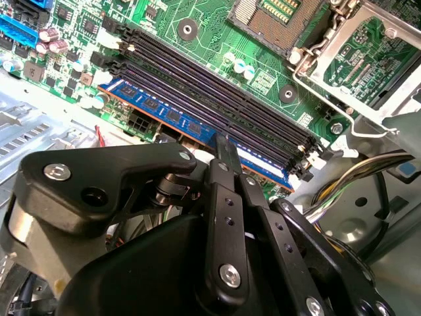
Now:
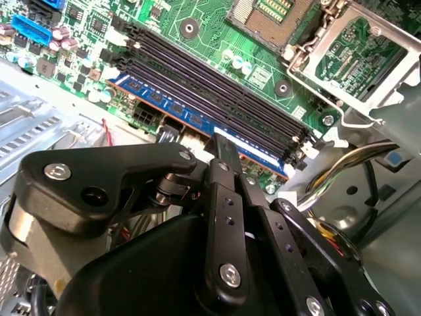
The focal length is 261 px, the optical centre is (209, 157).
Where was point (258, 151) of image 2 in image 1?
[260, 160]
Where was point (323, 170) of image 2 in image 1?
[330, 180]
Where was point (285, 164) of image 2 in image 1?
[290, 175]
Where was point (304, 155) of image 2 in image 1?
[310, 165]
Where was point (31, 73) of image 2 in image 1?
[19, 77]
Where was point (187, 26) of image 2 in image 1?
[185, 27]
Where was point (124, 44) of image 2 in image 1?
[117, 47]
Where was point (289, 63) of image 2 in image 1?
[295, 67]
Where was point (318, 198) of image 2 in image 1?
[324, 211]
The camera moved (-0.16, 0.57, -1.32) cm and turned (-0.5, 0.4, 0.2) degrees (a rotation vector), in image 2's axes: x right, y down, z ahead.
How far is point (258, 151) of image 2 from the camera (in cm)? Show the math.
Same point in image 1: (260, 160)
Lens distortion: small
Without the rotation = (260, 160) rotated by (0.5, -0.4, -0.2) degrees = (258, 158)
Parallax in y = 158 − 151 = 7 px, too small to triangulate
Depth ≈ 19.6 cm
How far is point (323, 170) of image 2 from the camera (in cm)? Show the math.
Same point in image 1: (330, 180)
Lens distortion: small
Without the rotation = (330, 180) rotated by (0.5, -0.4, -0.2) degrees = (328, 177)
Parallax in y = 177 − 170 = 7 px, too small to triangulate
Depth ≈ 22.8 cm
